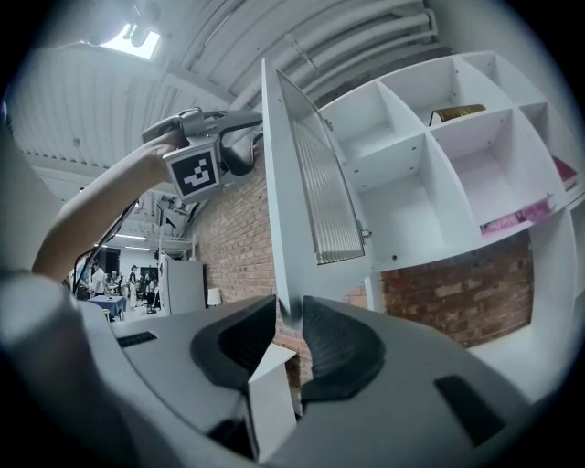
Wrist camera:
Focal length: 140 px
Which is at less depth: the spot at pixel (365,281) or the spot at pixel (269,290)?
The spot at pixel (365,281).

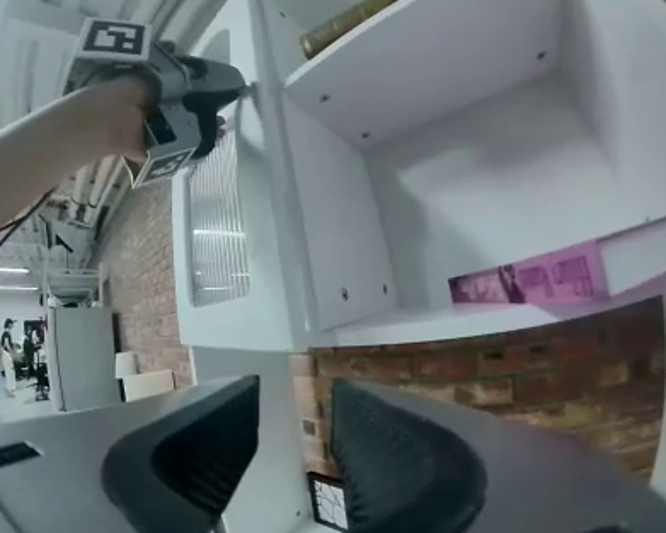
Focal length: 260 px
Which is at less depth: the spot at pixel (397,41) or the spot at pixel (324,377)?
The spot at pixel (397,41).

